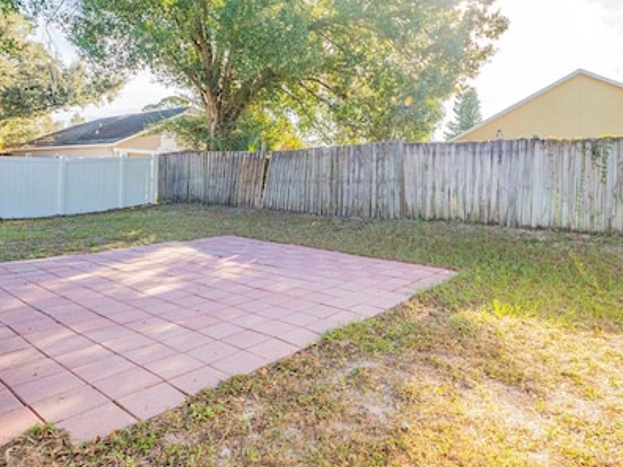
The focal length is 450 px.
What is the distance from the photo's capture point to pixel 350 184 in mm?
8078

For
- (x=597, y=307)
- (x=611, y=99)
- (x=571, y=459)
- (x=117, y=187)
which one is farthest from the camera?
(x=611, y=99)

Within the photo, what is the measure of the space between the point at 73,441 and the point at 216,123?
422 inches

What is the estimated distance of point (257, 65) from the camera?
898 centimetres

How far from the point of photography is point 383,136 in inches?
444

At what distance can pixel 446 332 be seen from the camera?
9.50 feet

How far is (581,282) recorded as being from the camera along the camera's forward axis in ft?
12.7

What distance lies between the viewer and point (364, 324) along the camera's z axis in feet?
10.0

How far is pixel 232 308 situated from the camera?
11.2 ft

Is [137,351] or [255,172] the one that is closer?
[137,351]

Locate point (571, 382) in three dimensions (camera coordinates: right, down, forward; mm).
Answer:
(1311, 745, 2211)

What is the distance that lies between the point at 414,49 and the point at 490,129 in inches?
350

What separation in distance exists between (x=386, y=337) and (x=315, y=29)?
8.90 m

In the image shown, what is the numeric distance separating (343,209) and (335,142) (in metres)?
6.11

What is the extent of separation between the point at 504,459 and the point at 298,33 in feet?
27.1

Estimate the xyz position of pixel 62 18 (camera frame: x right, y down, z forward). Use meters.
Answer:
(-4.69, -4.12, 8.78)

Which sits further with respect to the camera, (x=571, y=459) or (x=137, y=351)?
(x=137, y=351)

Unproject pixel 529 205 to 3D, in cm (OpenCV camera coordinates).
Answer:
(301, -40, 594)

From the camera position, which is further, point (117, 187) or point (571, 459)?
point (117, 187)

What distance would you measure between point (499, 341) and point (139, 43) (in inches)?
374

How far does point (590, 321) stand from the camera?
296 centimetres

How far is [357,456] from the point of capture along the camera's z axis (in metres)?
1.75

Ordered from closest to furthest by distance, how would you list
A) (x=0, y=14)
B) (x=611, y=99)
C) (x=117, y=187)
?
(x=0, y=14) → (x=117, y=187) → (x=611, y=99)
